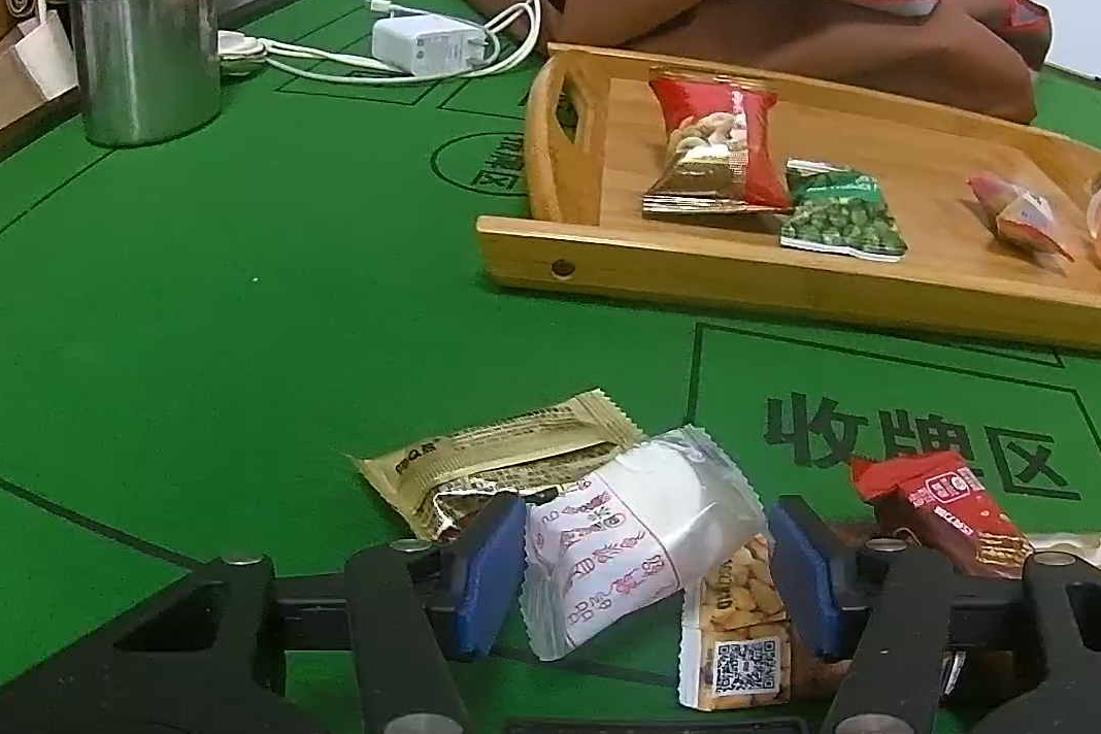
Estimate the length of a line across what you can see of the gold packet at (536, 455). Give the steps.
Actual size ≈ 6.9 cm
Edges: (386, 501), (636, 425)
Size in the image = √((636 − 386)² + (501 − 425)²) = 261 px
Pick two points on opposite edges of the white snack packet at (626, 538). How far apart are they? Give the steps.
Actual size ≈ 3.0 cm
Edges: (591, 473), (660, 600)
Size in the image = √((660 − 591)² + (600 − 473)²) = 145 px
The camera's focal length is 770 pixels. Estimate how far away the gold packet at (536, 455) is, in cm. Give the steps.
Distance = focal length × actual size / size in the image = 770 × 6.9 / 261 = 20.4 cm
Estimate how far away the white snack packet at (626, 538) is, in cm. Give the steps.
Distance = focal length × actual size / size in the image = 770 × 3.0 / 145 = 15.9 cm
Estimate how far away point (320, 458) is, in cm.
19.8
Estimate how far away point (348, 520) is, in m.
0.18
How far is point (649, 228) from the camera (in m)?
0.31
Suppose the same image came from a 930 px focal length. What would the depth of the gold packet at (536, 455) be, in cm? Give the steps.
Distance = focal length × actual size / size in the image = 930 × 6.9 / 261 = 24.6 cm
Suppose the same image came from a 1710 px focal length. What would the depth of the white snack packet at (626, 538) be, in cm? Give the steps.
Distance = focal length × actual size / size in the image = 1710 × 3.0 / 145 = 35.4 cm
